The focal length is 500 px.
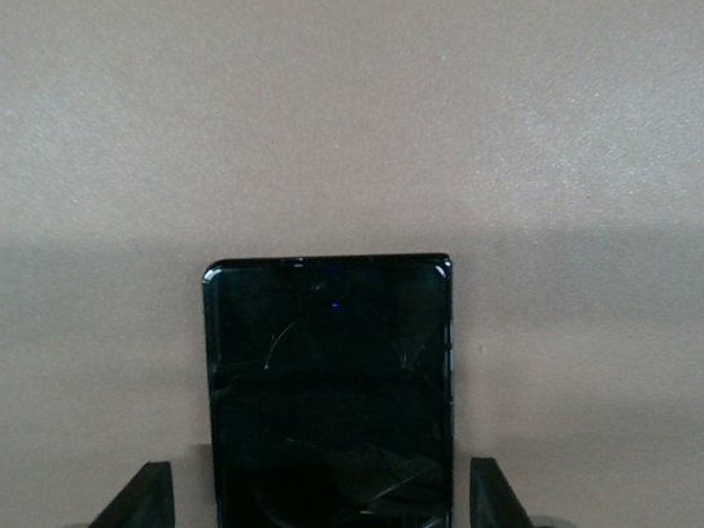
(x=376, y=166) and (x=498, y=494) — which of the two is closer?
(x=498, y=494)

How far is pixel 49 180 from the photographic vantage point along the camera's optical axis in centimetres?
14.6

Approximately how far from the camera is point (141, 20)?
0.143 meters

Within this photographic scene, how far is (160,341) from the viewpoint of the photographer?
5.93 inches

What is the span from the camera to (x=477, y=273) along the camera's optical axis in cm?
15.1

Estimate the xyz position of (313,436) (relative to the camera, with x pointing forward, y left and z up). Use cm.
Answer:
(14.5, 1.1, -5.0)

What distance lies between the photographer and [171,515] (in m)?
0.148

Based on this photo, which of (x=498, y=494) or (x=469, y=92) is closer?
(x=498, y=494)

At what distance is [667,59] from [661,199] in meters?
0.040

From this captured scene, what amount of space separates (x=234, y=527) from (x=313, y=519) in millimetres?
24

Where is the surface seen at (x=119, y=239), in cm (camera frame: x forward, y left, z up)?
(14.8, 6.8, 0.7)

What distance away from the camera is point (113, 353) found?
0.151m

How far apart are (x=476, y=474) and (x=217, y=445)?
2.95 inches

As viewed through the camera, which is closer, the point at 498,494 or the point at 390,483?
the point at 498,494

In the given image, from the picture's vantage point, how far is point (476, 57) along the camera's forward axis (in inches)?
5.73

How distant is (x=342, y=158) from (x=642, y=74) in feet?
0.299

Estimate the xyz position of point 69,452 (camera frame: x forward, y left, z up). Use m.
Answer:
(0.153, 0.087, -0.058)

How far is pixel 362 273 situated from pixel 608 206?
0.077 meters

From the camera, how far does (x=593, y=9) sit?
0.145m

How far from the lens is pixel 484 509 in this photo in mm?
129

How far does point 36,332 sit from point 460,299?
0.128m
